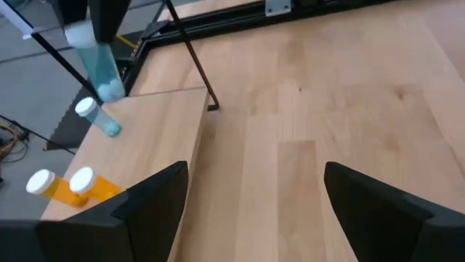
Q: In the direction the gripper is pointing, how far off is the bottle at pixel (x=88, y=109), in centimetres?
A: 19.7 cm
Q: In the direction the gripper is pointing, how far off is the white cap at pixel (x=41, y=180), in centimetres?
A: 11.7 cm
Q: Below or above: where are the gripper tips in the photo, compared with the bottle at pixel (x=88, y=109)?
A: Below
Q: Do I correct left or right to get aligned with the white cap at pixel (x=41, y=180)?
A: Left
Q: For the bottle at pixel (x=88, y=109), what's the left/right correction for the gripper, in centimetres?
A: Left 20.0 cm
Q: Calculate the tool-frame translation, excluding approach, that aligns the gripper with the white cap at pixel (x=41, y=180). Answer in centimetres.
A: Left 21.5 cm; down 7.6 cm
